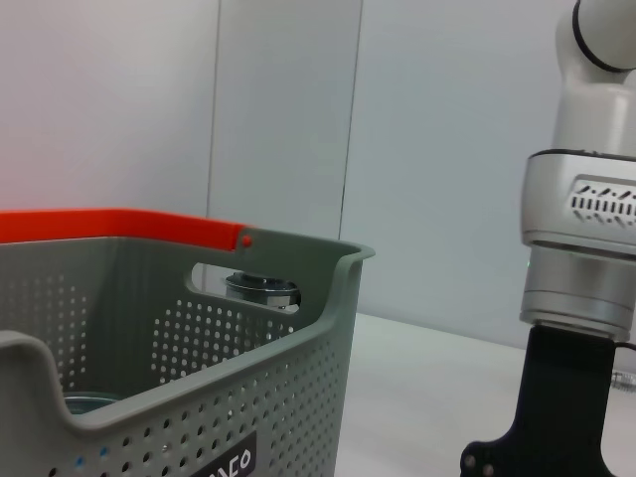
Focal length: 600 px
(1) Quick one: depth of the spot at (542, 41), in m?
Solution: 0.848 metres
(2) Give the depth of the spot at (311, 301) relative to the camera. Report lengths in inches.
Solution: 18.0 inches
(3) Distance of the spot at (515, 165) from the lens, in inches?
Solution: 34.6 inches
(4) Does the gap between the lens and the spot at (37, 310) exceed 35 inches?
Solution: no
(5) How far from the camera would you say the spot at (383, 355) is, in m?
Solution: 0.811 metres
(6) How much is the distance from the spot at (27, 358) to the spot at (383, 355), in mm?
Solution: 664 millimetres
